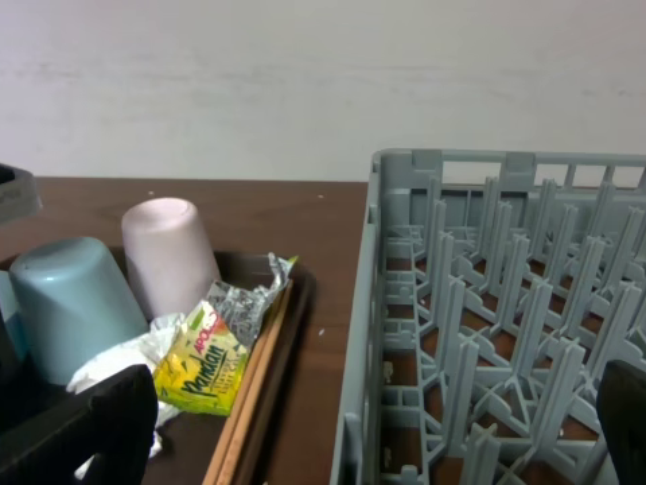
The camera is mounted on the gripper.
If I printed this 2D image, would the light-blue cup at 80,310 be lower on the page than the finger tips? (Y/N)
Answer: N
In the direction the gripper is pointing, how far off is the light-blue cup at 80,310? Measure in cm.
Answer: 16
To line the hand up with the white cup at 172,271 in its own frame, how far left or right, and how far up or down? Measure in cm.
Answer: left: 16, down: 9
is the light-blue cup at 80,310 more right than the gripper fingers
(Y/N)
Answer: N
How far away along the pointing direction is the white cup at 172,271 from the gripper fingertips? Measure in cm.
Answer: 22
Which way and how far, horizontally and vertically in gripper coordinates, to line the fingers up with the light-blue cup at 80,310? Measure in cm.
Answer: left: 19, down: 9
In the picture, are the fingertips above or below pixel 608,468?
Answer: above
